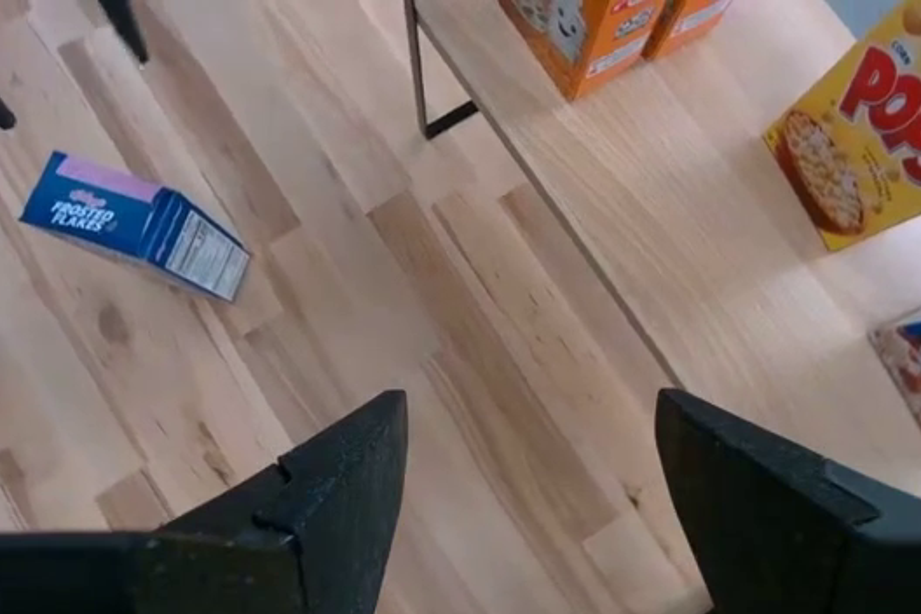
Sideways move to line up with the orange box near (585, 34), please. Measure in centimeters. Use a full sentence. The side-to-side move that centers the gripper on the orange box near (585, 34) is 3.3 cm right.
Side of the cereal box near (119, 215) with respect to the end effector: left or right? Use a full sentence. Aligning the TCP with the cereal box near (119, 215) requires a shift to the left.
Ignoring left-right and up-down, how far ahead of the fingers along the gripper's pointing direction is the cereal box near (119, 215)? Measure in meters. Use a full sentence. To be level with the cereal box near (119, 215), the gripper must still advance 0.198 m.
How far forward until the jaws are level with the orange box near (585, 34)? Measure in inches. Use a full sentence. Depth-wise, along the approach, the orange box near (585, 34) lies in front of the fingers by 7.0 in.
